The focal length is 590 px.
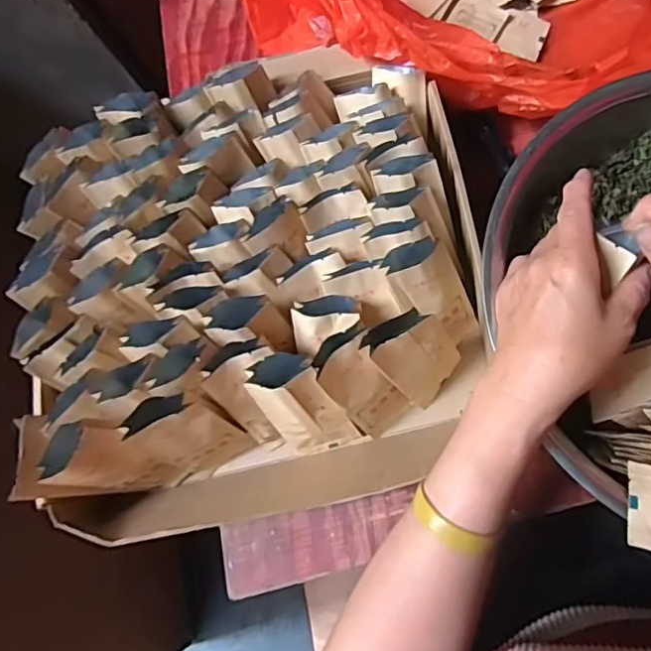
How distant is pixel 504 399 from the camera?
33.3 cm

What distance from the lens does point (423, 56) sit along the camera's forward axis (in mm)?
419

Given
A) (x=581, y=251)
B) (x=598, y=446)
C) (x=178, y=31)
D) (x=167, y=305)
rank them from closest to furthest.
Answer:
(x=581, y=251) → (x=598, y=446) → (x=167, y=305) → (x=178, y=31)

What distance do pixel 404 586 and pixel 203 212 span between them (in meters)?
0.289

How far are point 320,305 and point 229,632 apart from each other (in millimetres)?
731

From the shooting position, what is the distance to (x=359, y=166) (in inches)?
16.97

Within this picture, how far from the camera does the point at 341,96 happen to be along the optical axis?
467mm

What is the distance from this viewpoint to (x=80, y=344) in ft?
1.491

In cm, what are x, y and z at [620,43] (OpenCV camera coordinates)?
(28.5, -27.4, 49.7)

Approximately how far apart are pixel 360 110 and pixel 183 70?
0.234 meters

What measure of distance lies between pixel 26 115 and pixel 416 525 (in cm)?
75.9

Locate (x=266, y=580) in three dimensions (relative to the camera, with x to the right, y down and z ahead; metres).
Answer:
(-0.038, 0.182, 0.475)

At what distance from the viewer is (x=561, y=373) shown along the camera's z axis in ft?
1.041

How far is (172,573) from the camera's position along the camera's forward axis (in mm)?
964

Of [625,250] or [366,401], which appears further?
[366,401]

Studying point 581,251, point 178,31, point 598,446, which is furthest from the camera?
point 178,31

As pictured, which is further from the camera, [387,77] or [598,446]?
[387,77]

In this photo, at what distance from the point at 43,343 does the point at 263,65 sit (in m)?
0.268

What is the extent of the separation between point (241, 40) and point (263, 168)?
21.3cm

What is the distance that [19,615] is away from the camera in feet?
2.351

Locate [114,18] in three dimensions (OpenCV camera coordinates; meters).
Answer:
(-0.244, -0.363, 0.699)

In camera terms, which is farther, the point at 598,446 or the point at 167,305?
the point at 167,305

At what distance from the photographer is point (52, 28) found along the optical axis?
687mm
